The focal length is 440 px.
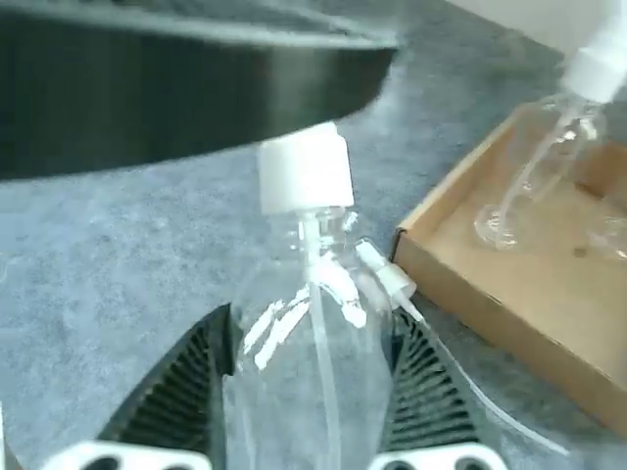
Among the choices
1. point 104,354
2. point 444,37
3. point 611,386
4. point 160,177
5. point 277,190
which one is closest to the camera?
point 277,190

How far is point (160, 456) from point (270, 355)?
39mm

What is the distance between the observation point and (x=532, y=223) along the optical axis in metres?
0.292

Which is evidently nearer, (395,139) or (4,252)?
(4,252)

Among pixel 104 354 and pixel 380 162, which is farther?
pixel 380 162

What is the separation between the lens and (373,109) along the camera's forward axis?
36.1cm

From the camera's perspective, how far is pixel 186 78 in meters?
0.063

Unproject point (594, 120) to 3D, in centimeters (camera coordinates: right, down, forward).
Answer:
(12.6, -5.4, 20.7)

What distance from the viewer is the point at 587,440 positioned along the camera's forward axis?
21.2 centimetres

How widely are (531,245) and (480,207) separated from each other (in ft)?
0.132

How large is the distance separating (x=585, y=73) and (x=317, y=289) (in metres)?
0.167

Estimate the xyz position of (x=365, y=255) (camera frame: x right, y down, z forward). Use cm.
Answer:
(2.4, 1.1, 25.7)

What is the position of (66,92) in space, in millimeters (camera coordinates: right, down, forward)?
(-31, -17, 54)

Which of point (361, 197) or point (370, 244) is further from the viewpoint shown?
point (361, 197)

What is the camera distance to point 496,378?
0.229 m

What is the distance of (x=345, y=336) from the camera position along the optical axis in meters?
0.103

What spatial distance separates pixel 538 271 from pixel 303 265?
0.695 feet

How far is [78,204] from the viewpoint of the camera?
0.293 metres

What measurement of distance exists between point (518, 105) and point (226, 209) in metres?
0.255

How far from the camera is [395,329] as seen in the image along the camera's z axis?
11.1 cm

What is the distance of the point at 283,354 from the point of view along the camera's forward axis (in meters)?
0.103

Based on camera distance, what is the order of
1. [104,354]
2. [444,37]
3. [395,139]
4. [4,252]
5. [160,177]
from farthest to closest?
[444,37], [395,139], [160,177], [4,252], [104,354]

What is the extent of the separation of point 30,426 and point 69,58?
0.223 meters
